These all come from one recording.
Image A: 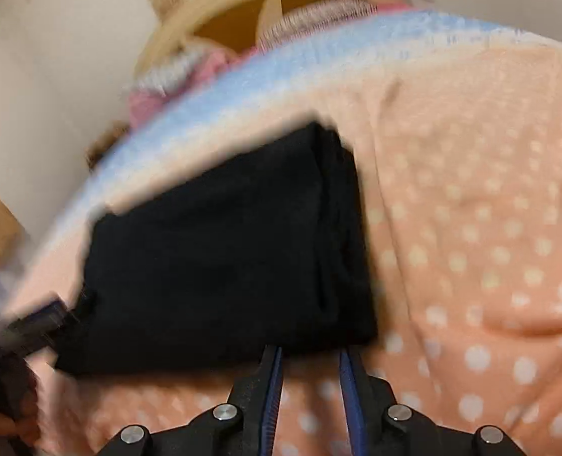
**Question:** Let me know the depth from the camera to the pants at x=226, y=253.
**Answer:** approximately 16.7 centimeters

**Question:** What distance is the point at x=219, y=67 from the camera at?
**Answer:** approximately 133.3 centimeters

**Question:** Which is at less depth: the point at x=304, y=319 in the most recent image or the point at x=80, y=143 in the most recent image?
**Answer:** the point at x=304, y=319 in the most recent image

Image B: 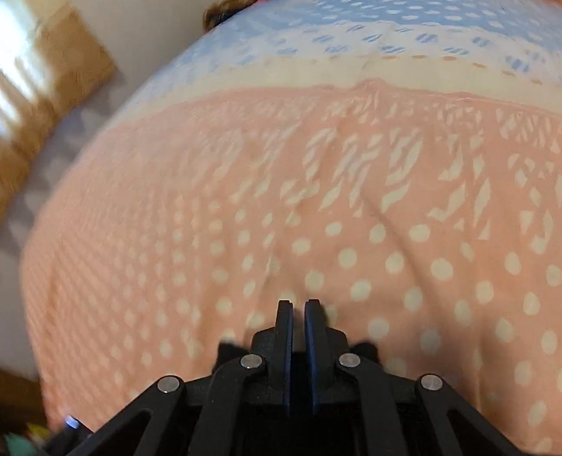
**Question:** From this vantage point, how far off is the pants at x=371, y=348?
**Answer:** approximately 8.7 centimeters

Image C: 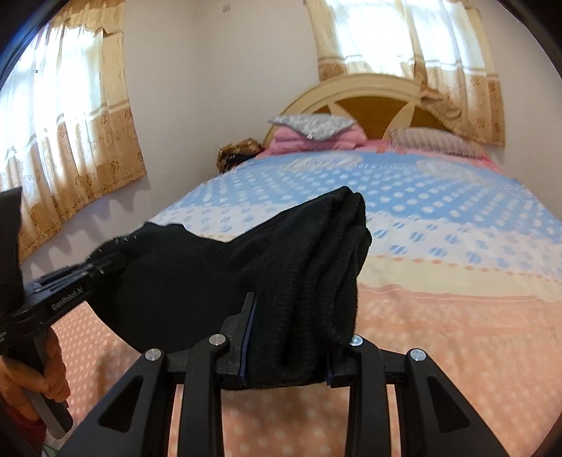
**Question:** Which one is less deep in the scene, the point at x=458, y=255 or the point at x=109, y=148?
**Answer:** the point at x=458, y=255

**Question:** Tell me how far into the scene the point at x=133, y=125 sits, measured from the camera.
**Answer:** approximately 101.3 centimeters

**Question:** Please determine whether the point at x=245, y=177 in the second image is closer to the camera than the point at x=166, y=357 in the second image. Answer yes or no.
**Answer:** no

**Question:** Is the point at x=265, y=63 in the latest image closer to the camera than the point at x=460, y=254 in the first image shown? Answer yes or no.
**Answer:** no

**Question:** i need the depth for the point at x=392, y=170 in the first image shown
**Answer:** approximately 18.0 centimeters

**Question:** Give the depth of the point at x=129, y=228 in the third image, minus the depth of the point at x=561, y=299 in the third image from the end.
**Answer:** 110.5 centimeters

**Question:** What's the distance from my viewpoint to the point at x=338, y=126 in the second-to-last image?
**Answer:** approximately 17.8 centimeters

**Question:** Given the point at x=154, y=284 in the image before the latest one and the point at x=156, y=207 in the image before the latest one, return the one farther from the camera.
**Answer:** the point at x=156, y=207 in the image before the latest one

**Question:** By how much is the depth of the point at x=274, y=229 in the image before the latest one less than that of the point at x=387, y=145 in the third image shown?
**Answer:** 92.6 centimeters

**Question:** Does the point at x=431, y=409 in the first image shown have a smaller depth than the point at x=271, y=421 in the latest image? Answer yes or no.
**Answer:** yes

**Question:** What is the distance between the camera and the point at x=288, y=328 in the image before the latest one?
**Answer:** approximately 9.4 centimeters

